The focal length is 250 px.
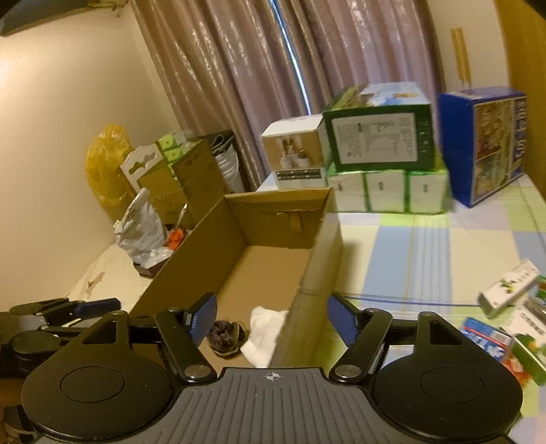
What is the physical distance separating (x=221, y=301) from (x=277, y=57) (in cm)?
140.7

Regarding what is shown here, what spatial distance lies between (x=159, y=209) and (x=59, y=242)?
73.9 centimetres

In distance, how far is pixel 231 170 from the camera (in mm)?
1606

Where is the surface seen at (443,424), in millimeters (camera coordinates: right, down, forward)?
(35, 39, 33)

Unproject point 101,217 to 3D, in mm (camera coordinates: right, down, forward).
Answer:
(-1138, -126, 1435)

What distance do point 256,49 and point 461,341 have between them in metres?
1.661

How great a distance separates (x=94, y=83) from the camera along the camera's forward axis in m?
1.193

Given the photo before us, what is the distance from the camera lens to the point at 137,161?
4.403 ft

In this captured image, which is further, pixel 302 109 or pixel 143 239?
pixel 302 109

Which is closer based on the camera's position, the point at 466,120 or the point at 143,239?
the point at 466,120

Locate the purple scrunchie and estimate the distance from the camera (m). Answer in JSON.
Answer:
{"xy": [224, 338], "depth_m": 0.344}

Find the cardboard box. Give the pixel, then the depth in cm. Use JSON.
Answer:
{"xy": [317, 260], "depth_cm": 30.5}

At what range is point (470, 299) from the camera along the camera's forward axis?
11.40 inches

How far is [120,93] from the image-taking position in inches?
55.15

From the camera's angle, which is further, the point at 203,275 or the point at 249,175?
the point at 249,175

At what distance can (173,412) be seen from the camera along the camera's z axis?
1.63 inches

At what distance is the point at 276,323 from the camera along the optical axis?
12.61 inches

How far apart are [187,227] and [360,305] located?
1.087 m

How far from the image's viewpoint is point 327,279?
35.5 cm
